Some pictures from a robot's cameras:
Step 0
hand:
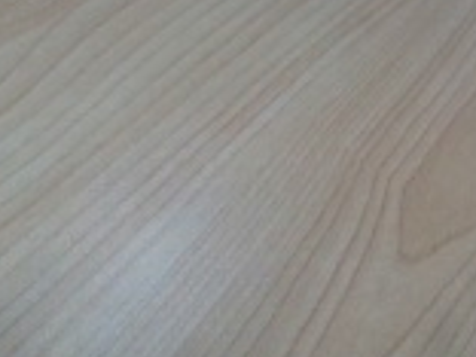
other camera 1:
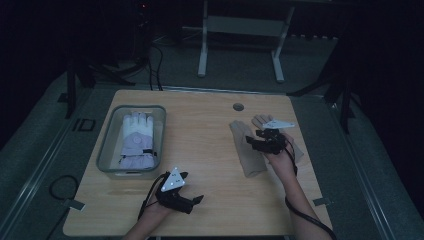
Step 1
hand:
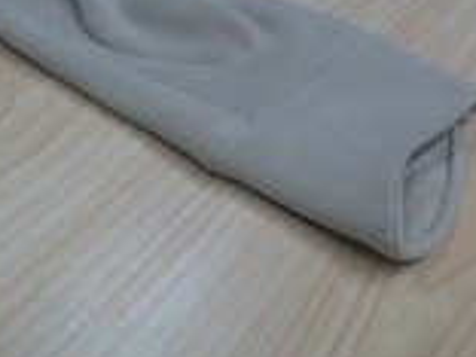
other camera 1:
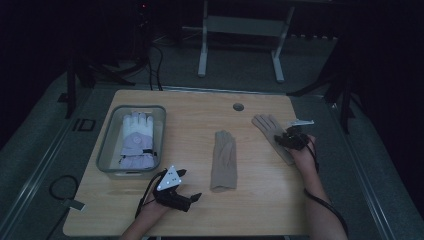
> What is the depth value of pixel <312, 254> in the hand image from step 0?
Around 15.4 cm.
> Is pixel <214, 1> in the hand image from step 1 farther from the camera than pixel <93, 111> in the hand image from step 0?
Yes.
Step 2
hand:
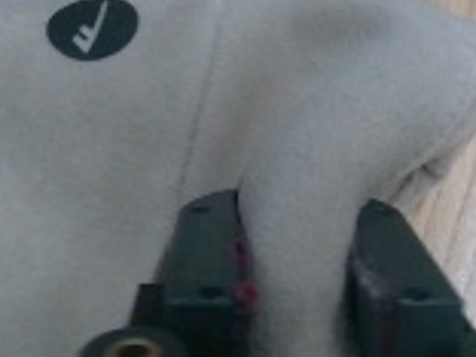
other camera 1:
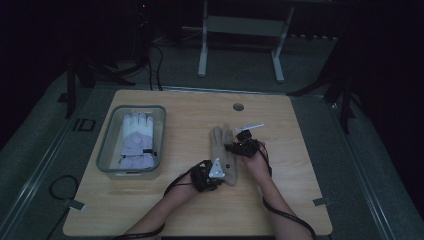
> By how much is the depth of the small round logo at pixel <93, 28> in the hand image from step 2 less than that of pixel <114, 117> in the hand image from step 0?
5.9 cm.
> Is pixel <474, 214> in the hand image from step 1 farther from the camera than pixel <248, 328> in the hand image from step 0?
Yes.
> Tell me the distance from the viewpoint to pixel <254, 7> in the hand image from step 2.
Around 11.7 cm.
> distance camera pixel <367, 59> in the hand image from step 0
Around 21.4 cm.
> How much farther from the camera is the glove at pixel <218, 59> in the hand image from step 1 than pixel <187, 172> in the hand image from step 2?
12.6 cm.
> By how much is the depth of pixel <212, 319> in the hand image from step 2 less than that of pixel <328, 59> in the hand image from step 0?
14.0 cm.
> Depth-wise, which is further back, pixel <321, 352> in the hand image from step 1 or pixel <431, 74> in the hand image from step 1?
Pixel <431, 74> in the hand image from step 1.
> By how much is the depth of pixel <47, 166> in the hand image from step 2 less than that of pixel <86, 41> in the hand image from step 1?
12.1 cm.
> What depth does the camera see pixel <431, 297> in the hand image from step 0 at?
Around 14.8 cm.
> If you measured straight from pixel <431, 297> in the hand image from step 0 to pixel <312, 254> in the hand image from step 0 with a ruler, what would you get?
Around 2.8 cm.
